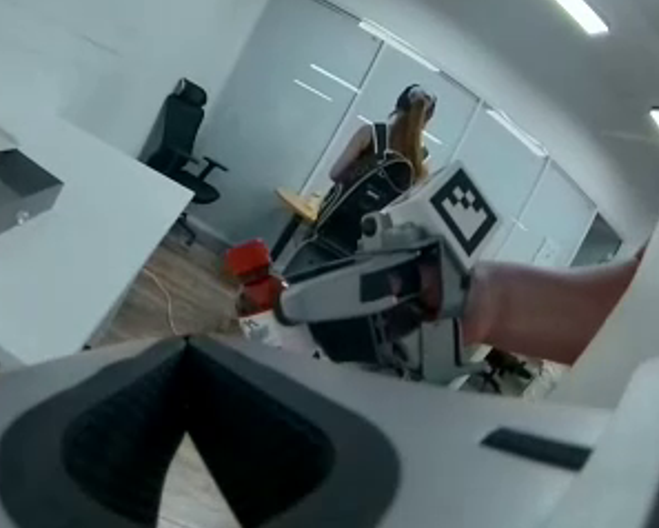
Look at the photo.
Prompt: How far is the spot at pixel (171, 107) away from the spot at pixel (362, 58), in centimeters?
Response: roughly 157.6 centimeters

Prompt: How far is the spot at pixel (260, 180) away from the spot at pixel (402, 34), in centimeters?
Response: roughly 167.6 centimeters

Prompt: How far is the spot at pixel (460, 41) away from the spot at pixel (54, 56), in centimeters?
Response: roughly 302.2 centimeters

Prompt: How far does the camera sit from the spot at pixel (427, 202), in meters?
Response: roughly 0.252 meters

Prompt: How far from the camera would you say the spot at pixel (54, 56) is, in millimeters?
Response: roughly 586 millimeters

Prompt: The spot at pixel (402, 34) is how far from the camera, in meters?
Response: roughly 2.438 meters

